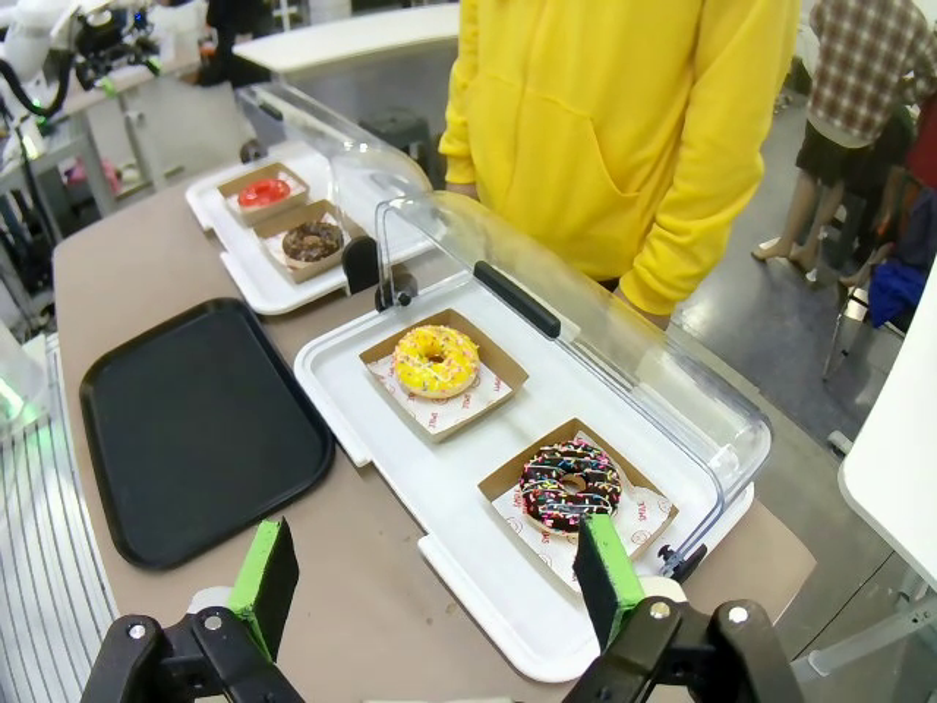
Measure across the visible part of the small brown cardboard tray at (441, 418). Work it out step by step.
Actual size ≈ 13.4 cm
Opposite edges: (393, 404), (489, 340)
Apparent size = √((489 − 393)² + (404 − 340)²) = 115 px
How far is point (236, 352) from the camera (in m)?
0.653
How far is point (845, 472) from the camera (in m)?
0.470
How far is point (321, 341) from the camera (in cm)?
63.5
